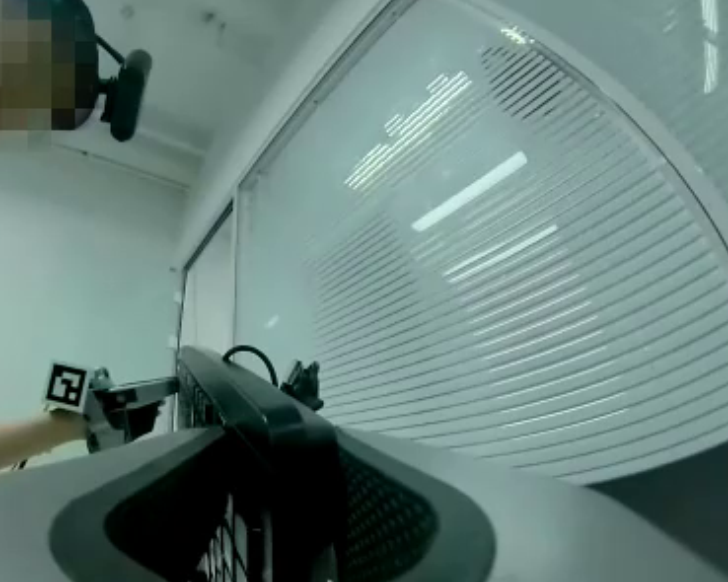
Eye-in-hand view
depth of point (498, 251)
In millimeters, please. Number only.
509

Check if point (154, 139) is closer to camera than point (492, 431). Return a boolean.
false

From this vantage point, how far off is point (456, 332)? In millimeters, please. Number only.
528

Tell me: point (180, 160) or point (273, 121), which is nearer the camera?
point (273, 121)

